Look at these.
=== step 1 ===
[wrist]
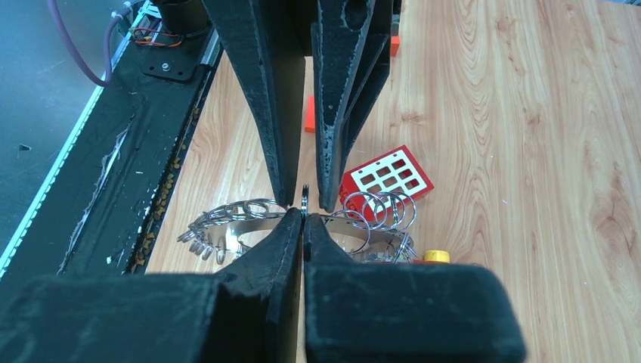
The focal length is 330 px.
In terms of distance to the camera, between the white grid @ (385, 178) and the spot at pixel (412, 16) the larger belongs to the spot at pixel (412, 16).
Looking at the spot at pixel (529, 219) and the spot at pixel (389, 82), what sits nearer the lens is the spot at pixel (529, 219).
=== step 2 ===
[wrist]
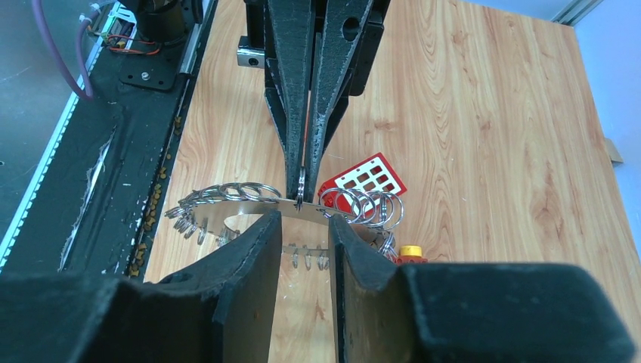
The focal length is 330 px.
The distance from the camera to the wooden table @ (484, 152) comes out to 52 cm.
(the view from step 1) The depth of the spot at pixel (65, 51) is 45 cm.
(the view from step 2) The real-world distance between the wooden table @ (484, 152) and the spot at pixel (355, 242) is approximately 49 cm.
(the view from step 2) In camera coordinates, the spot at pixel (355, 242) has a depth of 10 cm.
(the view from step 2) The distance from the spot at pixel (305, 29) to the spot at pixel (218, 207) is 10 cm.
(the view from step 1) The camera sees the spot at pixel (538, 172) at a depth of 43 cm.
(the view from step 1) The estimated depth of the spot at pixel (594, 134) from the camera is 46 cm.
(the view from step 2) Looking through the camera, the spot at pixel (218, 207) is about 17 cm away.
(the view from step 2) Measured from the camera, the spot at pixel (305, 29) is 14 cm away.
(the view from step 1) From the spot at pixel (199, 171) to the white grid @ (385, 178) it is 23 cm.
